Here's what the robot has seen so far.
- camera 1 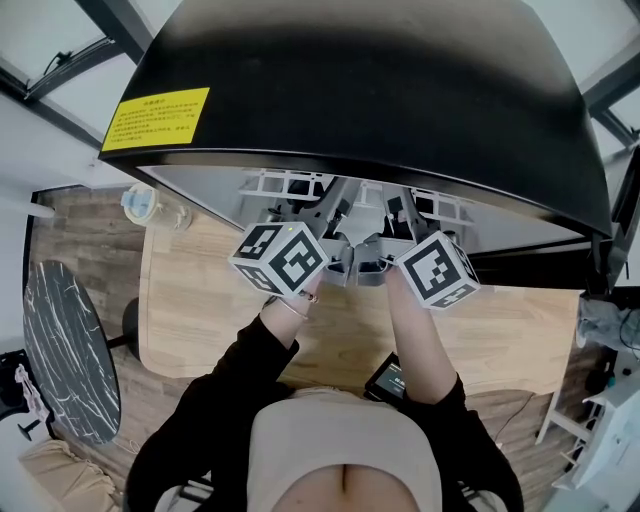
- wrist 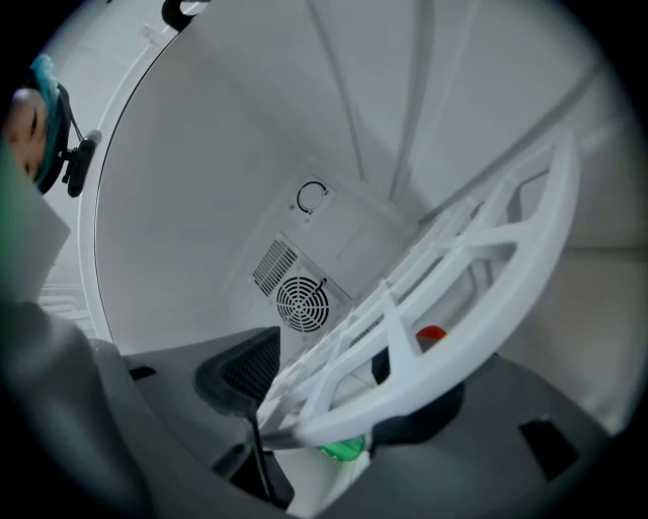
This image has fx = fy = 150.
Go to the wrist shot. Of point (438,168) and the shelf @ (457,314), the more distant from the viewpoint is the shelf @ (457,314).
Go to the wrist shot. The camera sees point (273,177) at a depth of 7 inches.
